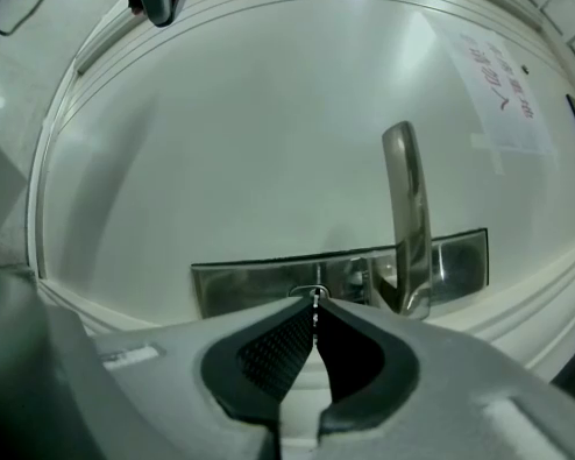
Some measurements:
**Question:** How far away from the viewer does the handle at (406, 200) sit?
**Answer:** Estimated at 8.8 cm.

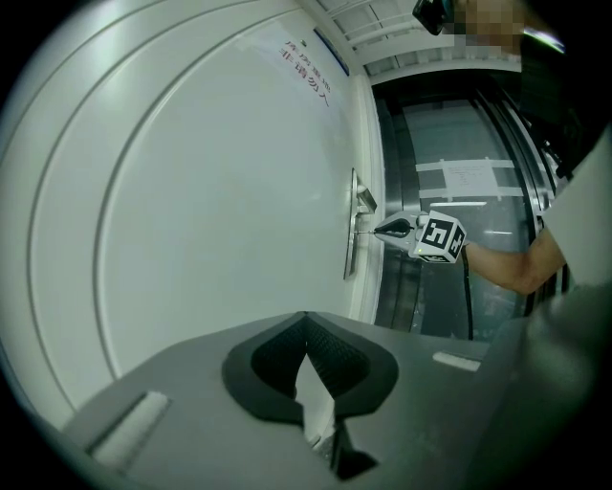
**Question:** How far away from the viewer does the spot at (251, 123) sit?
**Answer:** Estimated at 15.5 cm.

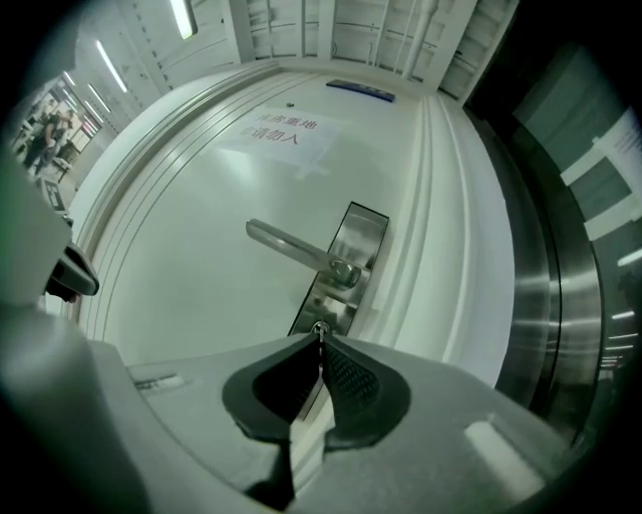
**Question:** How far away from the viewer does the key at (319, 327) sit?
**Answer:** Estimated at 18.0 cm.

